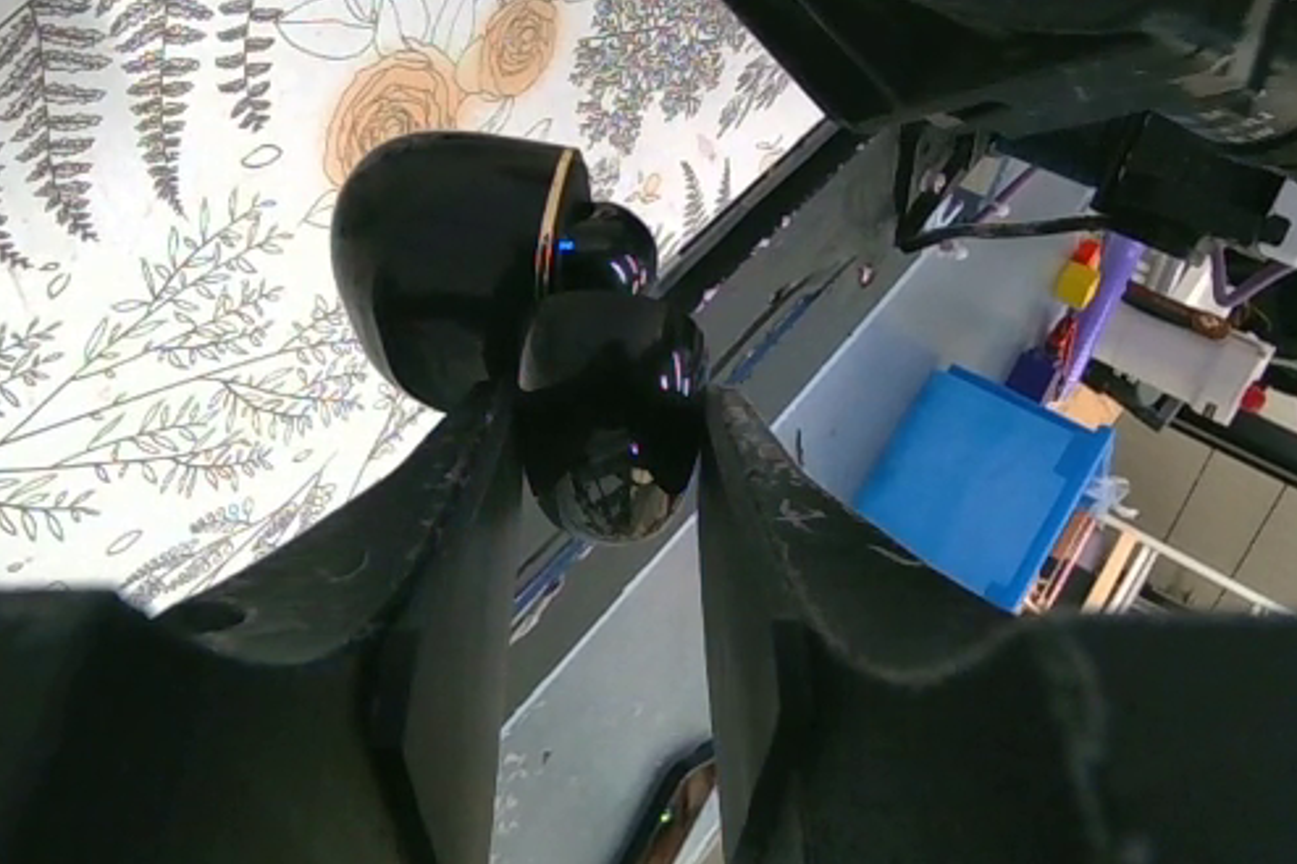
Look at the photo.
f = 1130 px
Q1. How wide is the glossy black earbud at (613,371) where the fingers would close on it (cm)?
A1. 2.0 centimeters

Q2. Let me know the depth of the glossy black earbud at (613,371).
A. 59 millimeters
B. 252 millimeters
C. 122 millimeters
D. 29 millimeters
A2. C

